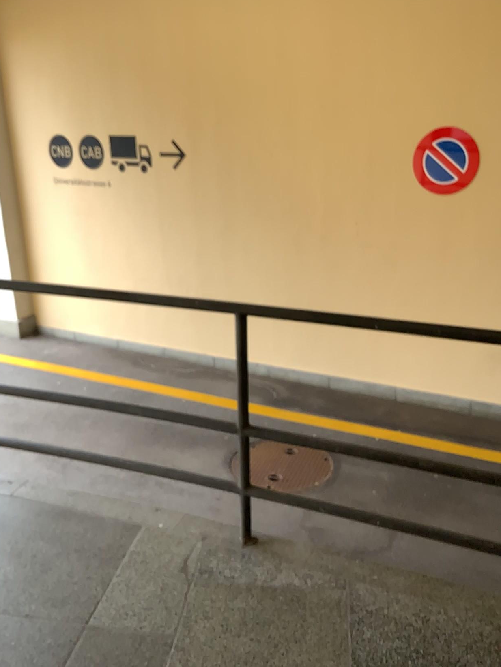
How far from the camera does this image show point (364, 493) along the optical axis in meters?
4.29

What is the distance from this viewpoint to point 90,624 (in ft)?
6.76

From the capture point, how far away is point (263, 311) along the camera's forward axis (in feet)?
7.13

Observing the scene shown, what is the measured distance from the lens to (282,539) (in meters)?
2.58

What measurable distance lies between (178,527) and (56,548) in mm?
459

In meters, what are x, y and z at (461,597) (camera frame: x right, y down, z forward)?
(0.69, 0.86, 2.13)

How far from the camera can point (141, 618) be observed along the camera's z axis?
2079mm

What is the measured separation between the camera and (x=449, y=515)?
161 inches

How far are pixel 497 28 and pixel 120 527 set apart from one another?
4234 mm

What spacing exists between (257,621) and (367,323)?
100cm

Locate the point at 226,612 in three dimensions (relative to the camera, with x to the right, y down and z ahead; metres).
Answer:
(-0.08, 0.90, 2.10)

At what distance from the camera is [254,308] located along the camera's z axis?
214 centimetres

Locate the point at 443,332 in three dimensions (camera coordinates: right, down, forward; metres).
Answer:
(0.56, 0.00, 1.91)

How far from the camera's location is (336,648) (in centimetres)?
194

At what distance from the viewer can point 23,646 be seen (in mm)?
1982

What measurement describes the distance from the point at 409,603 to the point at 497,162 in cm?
388
